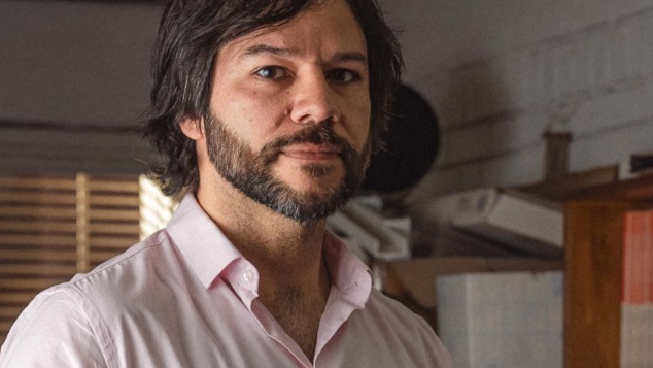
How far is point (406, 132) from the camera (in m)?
4.20
